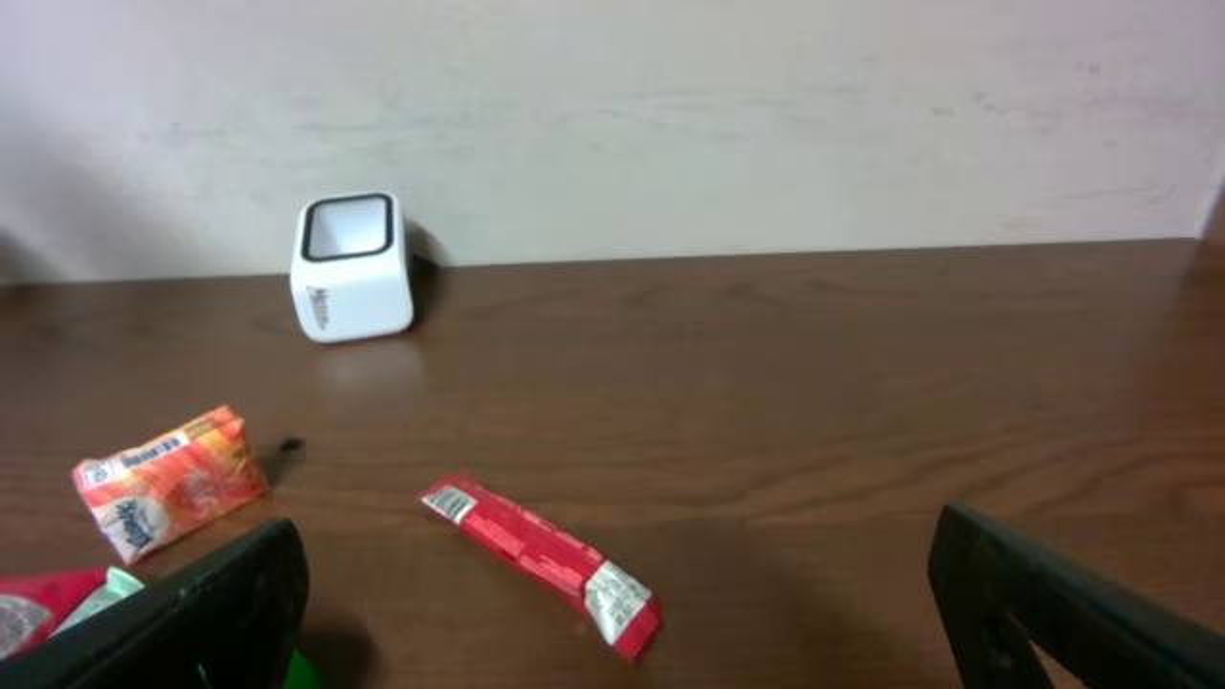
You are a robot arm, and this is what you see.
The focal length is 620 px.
Suppose a haze effect is added that grows stronger toward the bottom of the picture; which of the white barcode scanner or the red stick packet at pixel [508, 529] looks hazier?
=> the red stick packet
Sweeping your gaze up the frame from its lower edge, which would you notice first, the red stick packet at pixel [508, 529] or the white barcode scanner?
=> the red stick packet
